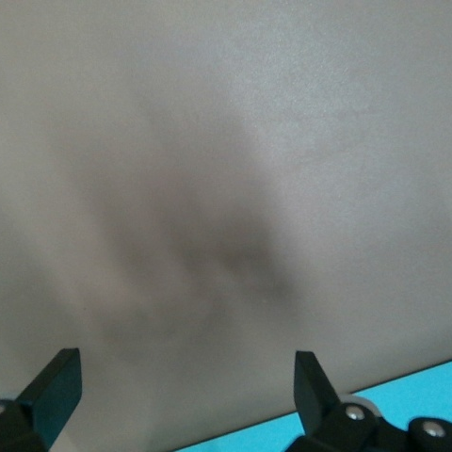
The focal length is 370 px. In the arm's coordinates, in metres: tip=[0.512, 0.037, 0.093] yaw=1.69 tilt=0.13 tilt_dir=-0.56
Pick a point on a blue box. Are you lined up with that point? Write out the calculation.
Blue box: at (439, 391)
Spot straight below the gripper: (210, 281)
Gap right in the image ≈ 0.166 m
Gap up in the image ≈ -0.081 m
Image right, in the arm's axes = (cos(yaw), sin(yaw)) = (cos(1.69), sin(1.69)) = (-0.119, 0.993)
Image up, in the arm's axes = (-sin(yaw), cos(yaw)) = (-0.993, -0.119)
Move = gap right × image right + gap up × image up = 0.166 × (-0.119, 0.993) + (-0.081) × (-0.993, -0.119) = (0.061, 0.174) m
Goal = tip + move = (0.512, 0.037) + (0.061, 0.174) = (0.573, 0.211) m
Length of the move = √(0.061² + 0.174²) = 0.184 m
Lined up (within 0.02 m)? 0.184 ≥ 0.02, so no
